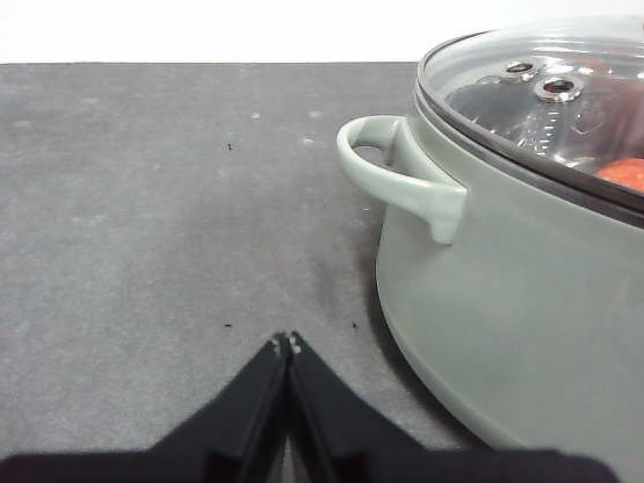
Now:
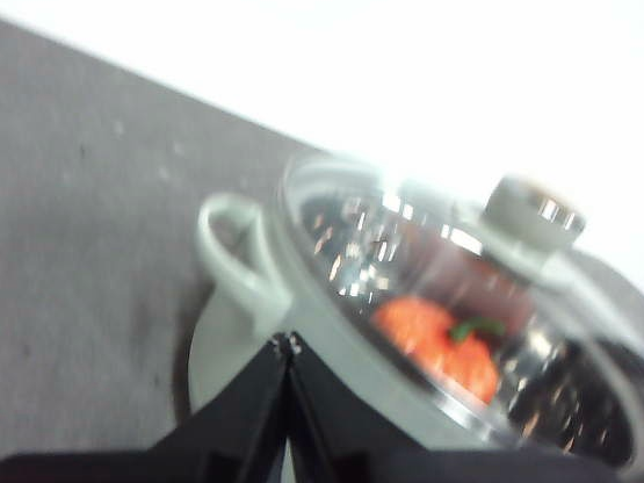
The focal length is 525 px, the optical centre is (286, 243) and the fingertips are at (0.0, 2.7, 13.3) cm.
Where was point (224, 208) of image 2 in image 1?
[362, 125]
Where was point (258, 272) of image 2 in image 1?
[419, 174]
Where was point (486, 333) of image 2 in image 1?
out of view
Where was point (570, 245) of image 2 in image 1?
out of view
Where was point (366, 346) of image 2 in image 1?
[590, 203]
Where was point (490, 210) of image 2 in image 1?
out of view
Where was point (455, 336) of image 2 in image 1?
out of view
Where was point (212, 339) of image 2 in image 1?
[394, 267]
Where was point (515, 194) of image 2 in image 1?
out of view
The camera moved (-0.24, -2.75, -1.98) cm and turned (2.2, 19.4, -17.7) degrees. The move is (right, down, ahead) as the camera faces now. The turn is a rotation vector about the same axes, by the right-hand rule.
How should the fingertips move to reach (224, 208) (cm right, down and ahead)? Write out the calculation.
Match in image 1: (362, 125)
Lens distortion: small
Corrected for the turn = (362, 125) rotated by (-2.2, -19.4, 17.7) degrees = (215, 147)
Disparity in y = 147 − 208 = -61 px
Pixels from centre = 147 − 243 = -96 px
Depth = (focal length × move down − pixels from centre × move ahead) ÷ disparity = (525 × (-2.75) − (-96) × (-1.98)) ÷ (-61) = (-1443.75 − 190.08) ÷ (-61) = -1633.83 ÷ (-61) = 26.8 cm
Right of the camera = (x − centre x) × depth ÷ focal length = (224 − 286) × 26.8 ÷ 525 = -3.2 cm
Down from the camera = (y − centre y) × depth ÷ focal length = (208 − 243) × 26.8 ÷ 525 = -1.8 cm
Offset = (right, down, depth) − fingertips = (-3.2, -1.8, 26.8) − (0.0, 2.7, 13.3) = (-3.2, -4.5, 13.5) cm
If I closed now, would that point be between the fingertips? no
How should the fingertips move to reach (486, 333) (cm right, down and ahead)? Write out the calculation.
Match in image 1: out of view, so can't triangulate
Estimated depth ≈ 33.0 cm
Right of the camera = (x − centre x) × depth ÷ focal length = (486 − 286) × 33.0 ÷ 525 = 12.6 cm
Down from the camera = (y − centre y) × depth ÷ focal length = (333 − 243) × 33.0 ÷ 525 = 5.7 cm
Offset = (right, down, depth) − fingertips = (12.6, 5.7, 33.0) − (0.0, 2.7, 13.3) = (12.6, 3.0, 19.7) cm
If I closed now, would that point be between the fingertips? no
